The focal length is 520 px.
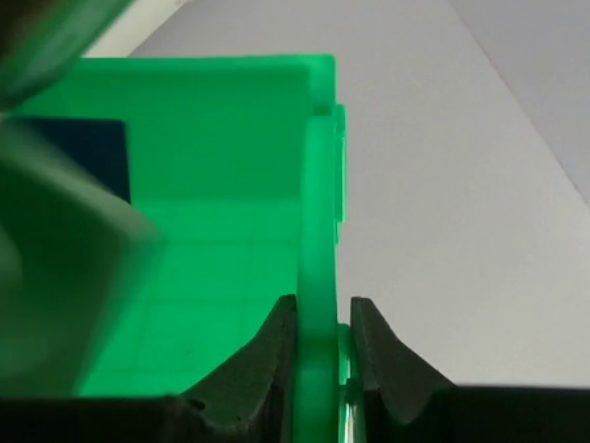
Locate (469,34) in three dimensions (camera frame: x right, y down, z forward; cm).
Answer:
(23.0, -24.6, 66.7)

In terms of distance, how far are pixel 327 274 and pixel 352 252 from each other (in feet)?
1.570

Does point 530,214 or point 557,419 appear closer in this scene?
point 557,419

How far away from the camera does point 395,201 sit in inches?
24.51

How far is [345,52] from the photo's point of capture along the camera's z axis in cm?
60.9

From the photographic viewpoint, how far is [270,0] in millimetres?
583

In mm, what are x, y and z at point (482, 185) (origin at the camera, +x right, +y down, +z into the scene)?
(246, -47, 664)

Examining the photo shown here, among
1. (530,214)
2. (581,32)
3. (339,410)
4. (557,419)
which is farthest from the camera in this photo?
(530,214)

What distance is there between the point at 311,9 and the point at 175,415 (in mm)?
619

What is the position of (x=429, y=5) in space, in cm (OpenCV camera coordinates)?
(17.2, -27.5, 64.9)

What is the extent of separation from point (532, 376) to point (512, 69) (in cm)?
41.6

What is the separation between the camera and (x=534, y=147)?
0.694 metres

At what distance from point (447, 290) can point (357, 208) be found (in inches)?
6.29

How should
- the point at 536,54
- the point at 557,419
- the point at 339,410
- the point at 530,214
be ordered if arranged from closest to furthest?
the point at 557,419, the point at 339,410, the point at 536,54, the point at 530,214

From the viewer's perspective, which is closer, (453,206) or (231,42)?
(231,42)

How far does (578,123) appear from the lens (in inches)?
25.31

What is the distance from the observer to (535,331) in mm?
686

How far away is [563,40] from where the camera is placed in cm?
58.5

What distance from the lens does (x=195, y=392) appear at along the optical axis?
79 millimetres

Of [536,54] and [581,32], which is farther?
[536,54]

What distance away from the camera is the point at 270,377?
3.24 inches

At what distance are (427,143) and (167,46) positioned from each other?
1.057ft

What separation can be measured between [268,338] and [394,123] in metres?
0.556
